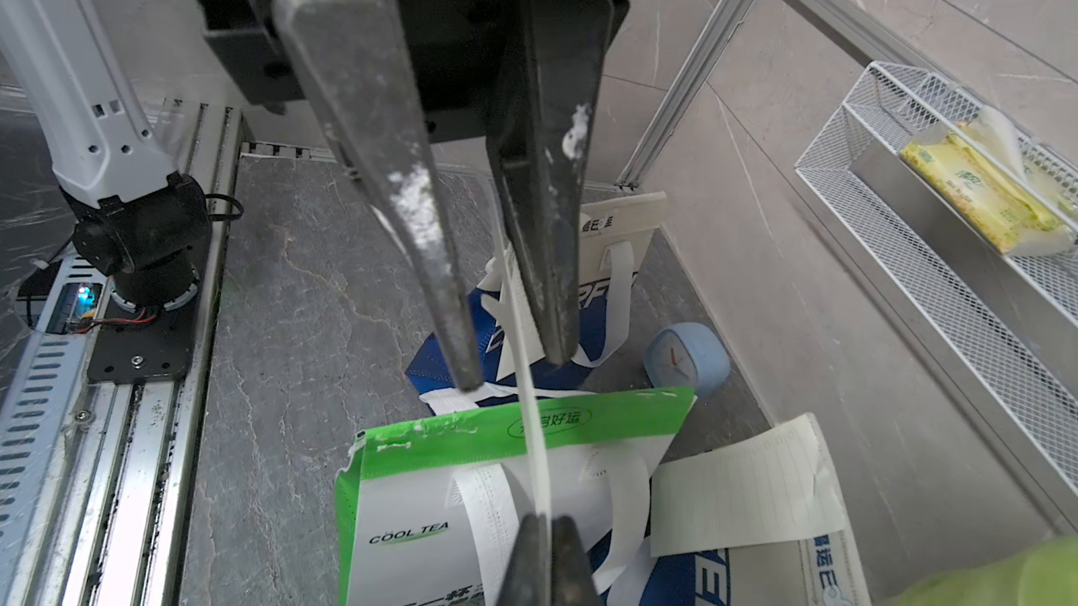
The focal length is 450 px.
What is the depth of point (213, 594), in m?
0.348
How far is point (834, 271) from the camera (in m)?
0.631
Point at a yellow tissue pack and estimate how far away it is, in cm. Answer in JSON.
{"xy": [975, 203], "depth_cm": 38.7}
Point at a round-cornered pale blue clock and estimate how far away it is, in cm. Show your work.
Pixel: (685, 355)
Edge pixels: (647, 349), (730, 365)
Size in the image = √((730 - 647)² + (365 - 349)²) = 85 px
True size ≈ 11.0 cm
Distance from the camera = focal length · true size / size in the image = 450 · 11.0 / 85 = 58.2 cm
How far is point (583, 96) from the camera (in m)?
0.100
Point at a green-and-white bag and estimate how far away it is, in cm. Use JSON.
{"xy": [422, 503], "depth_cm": 23.7}
